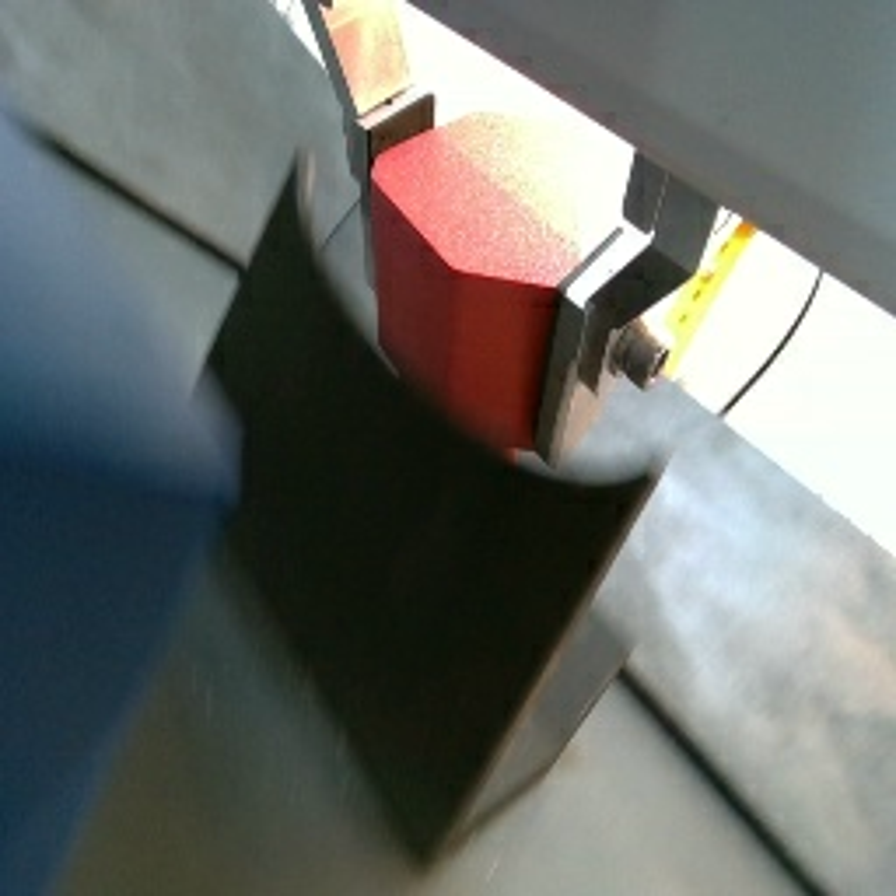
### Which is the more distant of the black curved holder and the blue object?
Between the black curved holder and the blue object, the more distant from the lens is the blue object.

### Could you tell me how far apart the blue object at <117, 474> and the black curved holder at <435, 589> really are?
Measured point to point, the blue object at <117, 474> and the black curved holder at <435, 589> are 86 millimetres apart.

